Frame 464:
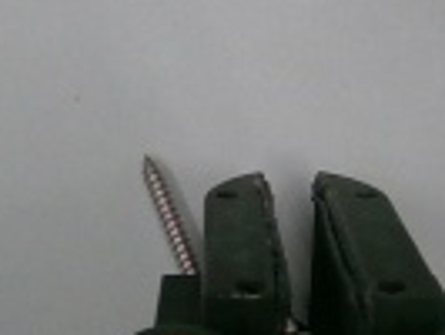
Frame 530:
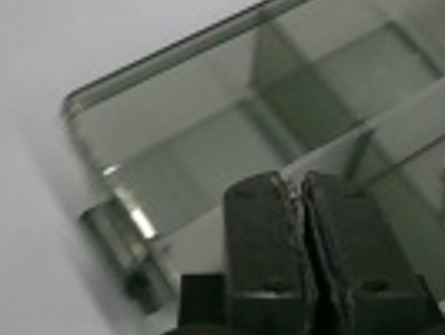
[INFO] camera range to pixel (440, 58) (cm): 25.2
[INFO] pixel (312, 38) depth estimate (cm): 23.6
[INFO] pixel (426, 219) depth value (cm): 18.2
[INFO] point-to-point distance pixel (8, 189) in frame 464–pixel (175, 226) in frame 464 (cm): 2.7
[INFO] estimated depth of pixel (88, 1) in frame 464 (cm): 12.1
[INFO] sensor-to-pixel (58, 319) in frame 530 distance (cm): 20.2
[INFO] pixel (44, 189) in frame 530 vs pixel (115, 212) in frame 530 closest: pixel (115, 212) in frame 530
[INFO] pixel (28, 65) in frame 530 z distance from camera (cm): 24.6
